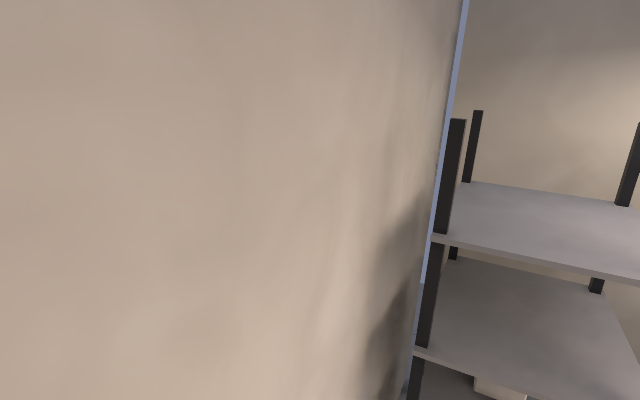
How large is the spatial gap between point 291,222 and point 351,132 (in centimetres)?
29.9

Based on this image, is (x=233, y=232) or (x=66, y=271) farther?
(x=233, y=232)

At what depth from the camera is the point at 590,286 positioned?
5.324ft

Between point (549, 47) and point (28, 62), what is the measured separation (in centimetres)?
204.6

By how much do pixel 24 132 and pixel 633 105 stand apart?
215.6cm

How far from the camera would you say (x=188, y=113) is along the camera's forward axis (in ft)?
1.339

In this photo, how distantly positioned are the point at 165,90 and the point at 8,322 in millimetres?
240

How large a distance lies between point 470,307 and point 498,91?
3.614 feet

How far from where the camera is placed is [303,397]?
889 millimetres

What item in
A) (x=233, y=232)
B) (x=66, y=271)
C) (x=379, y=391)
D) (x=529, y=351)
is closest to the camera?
(x=66, y=271)

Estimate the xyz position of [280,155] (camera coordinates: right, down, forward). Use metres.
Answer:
(-0.064, -0.072, 0.596)

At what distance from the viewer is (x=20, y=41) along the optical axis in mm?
259

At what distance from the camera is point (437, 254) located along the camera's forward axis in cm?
111.0

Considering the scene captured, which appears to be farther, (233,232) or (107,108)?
(233,232)

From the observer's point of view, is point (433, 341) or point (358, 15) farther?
point (433, 341)

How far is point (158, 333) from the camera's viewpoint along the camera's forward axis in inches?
16.81

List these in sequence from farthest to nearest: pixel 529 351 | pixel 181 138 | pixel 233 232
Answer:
pixel 529 351 > pixel 233 232 > pixel 181 138

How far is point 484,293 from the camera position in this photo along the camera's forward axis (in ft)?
5.114

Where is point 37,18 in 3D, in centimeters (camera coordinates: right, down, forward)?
(-20.3, -13.1, 26.6)

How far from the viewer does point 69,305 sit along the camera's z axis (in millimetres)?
326

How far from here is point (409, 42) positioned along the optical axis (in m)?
1.166

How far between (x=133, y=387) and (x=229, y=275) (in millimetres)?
175

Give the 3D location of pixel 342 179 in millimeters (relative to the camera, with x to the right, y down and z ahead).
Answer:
(52, -48, 861)
